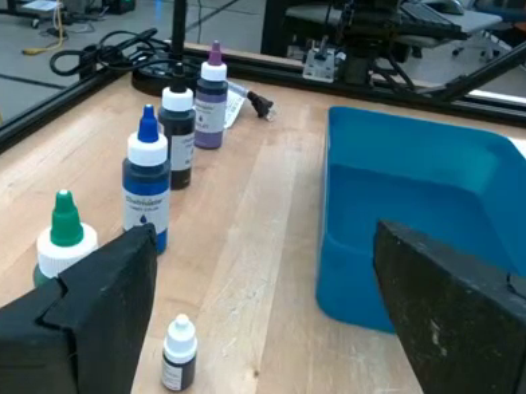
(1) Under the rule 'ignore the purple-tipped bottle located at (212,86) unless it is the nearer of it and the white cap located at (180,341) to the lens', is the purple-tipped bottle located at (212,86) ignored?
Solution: Yes.
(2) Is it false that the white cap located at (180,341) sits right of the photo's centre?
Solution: Yes.
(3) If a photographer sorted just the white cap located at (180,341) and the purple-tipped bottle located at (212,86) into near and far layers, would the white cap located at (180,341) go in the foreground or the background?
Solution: The foreground.
